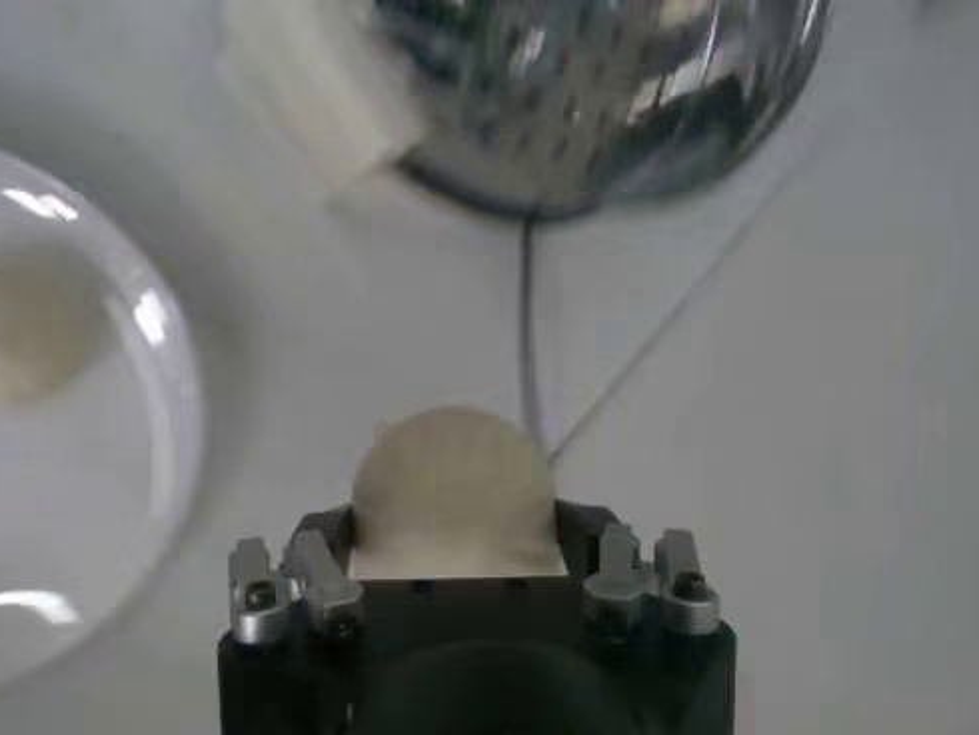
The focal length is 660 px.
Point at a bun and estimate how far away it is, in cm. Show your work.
Pixel: (454, 494)
Edges: (354, 491), (554, 491)
Apparent size = 554 - 354 = 200 px
True size ≈ 7.0 cm
Distance = focal length · true size / apparent size = 660 · 7.0 / 200 = 23.1 cm
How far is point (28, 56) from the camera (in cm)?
37.4
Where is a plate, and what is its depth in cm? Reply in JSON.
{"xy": [178, 402], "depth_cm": 41.4}
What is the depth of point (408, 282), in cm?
49.7
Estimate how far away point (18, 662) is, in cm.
39.5
